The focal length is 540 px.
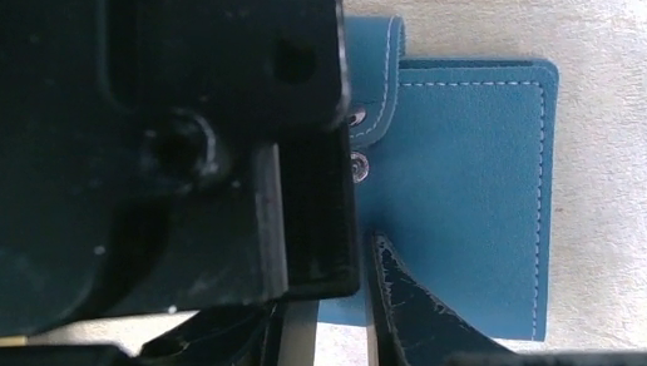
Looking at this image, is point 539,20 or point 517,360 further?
point 539,20

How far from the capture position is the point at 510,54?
14.2 centimetres

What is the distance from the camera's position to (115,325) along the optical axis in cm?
20.1

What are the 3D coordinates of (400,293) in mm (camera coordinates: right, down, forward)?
(14, 19, 96)

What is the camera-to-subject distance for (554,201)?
0.483 ft

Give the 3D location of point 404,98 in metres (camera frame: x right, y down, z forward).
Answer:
(0.021, -0.022, 0.140)

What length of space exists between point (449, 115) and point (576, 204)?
4.5cm

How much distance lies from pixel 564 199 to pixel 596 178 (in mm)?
10

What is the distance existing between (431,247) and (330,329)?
50 millimetres

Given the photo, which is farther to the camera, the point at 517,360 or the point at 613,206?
the point at 613,206

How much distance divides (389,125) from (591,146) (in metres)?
0.056

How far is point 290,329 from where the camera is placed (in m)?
0.085

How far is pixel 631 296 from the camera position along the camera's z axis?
14.7cm

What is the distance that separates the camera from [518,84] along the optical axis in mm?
133

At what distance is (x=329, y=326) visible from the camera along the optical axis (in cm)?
17.6

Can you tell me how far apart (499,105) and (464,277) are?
0.047 meters

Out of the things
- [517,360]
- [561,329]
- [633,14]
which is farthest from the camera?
[561,329]

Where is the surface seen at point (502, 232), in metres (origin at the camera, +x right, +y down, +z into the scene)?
(0.048, 0.013, 0.142)

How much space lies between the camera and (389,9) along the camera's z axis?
0.148 metres

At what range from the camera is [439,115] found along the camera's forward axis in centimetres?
13.9

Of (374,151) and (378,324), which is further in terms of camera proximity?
(374,151)

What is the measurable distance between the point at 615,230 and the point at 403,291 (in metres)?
0.083

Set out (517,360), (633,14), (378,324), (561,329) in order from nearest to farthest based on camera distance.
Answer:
(517,360), (378,324), (633,14), (561,329)
